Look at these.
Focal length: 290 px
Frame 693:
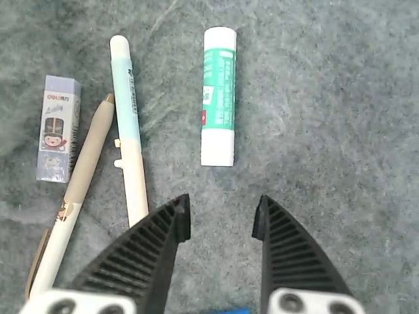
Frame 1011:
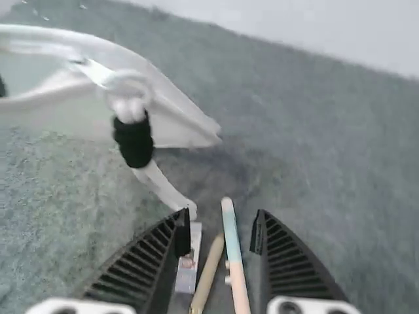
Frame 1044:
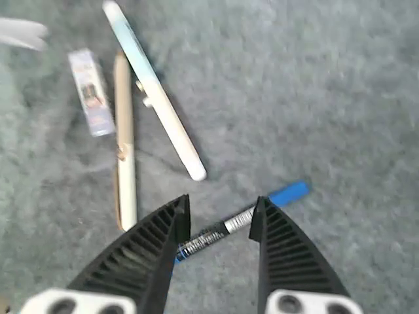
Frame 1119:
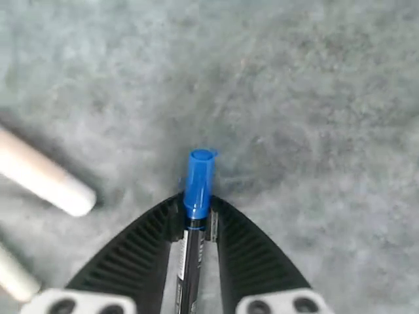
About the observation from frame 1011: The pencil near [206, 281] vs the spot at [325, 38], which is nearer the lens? the pencil near [206, 281]
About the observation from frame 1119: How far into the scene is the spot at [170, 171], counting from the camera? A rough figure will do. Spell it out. twelve centimetres
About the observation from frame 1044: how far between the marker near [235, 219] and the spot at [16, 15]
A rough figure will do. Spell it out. twenty-three centimetres
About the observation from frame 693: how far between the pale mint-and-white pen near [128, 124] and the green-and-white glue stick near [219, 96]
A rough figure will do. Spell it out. six centimetres
